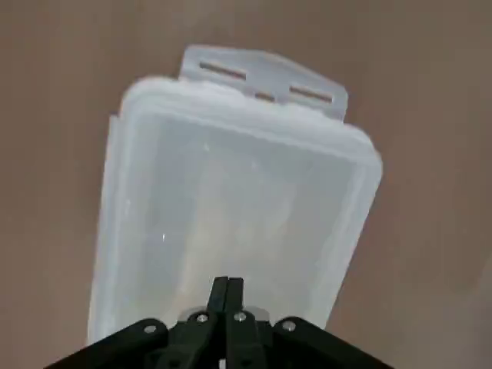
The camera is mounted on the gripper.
Compared with the fingertips, the lid at (227, 182) sits off to the side by 1.0 cm left.
Only counting the approach direction, the lid at (227, 182) is forward of the fingertip plane by 13.4 cm.
For the jaws to point directly at the lid at (227, 182), the camera frame direction is up.
